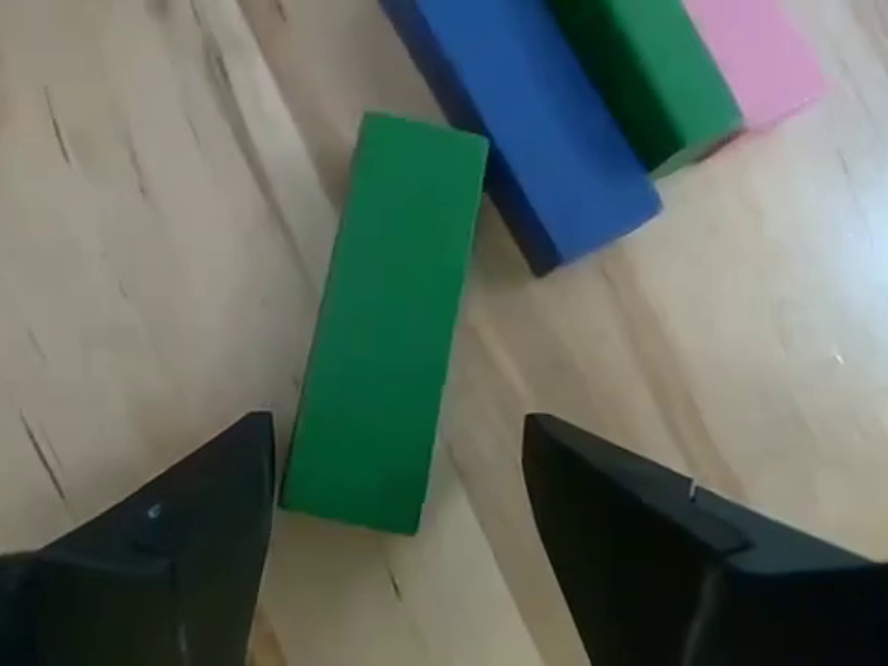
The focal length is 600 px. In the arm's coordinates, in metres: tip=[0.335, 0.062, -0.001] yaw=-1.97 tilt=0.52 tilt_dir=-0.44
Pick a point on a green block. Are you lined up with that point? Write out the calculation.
Green block: at (365, 435)
Going straight down, the gripper lands at: (417, 435)
Offset right in the image ≈ -0.010 m
Offset up in the image ≈ 0.000 m
Image right, in the arm's axes = (cos(yaw), sin(yaw)) = (cos(-1.97), sin(-1.97)) = (-0.389, -0.921)
Image up, in the arm's axes = (-sin(yaw), cos(yaw)) = (0.921, -0.389)
Move = offset right · image right + offset up · image up = -0.010 · (-0.389, -0.921) + 0.000 · (0.921, -0.389) = (0.004, 0.009) m
Goal = tip + move = (0.335, 0.062) + (0.004, 0.009) = (0.339, 0.071) m
Length of the move = √(0.004² + 0.009²) = 0.010 m
Lined up (within 0.02 m)? 0.010 < 0.02, so yes
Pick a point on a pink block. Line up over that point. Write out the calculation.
Pink block: at (759, 47)
Going straight down, the gripper lands at: (417, 435)
Offset right in the image ≈ 0.067 m
Offset up in the image ≈ 0.075 m
Image right, in the arm's axes = (cos(yaw), sin(yaw)) = (cos(-1.97), sin(-1.97)) = (-0.389, -0.921)
Image up, in the arm's axes = (-sin(yaw), cos(yaw)) = (0.921, -0.389)
Move = offset right · image right + offset up · image up = 0.067 · (-0.389, -0.921) + 0.075 · (0.921, -0.389) = (0.043, -0.091) m
Goal = tip + move = (0.335, 0.062) + (0.043, -0.091) = (0.378, -0.029) m
Length of the move = √(0.043² + (-0.091)²) = 0.101 m
Already lined up (within 0.02 m)? 0.101 ≥ 0.02, so no
